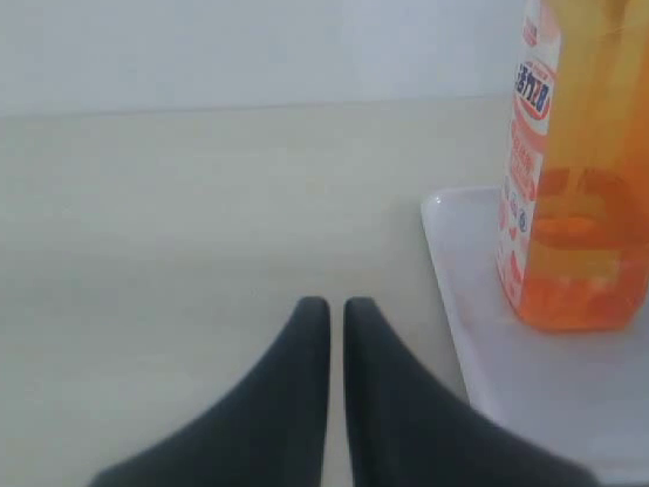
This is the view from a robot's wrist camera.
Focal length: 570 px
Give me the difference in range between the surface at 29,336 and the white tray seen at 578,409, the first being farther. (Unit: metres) by 0.071 metres
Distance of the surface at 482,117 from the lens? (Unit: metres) Approximately 0.600 metres.
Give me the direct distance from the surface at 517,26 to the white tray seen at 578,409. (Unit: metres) About 0.433 metres apart.
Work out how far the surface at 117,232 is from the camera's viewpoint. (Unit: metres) Roughly 0.471 metres from the viewpoint.
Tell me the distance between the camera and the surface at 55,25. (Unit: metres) Depth: 0.605 metres.
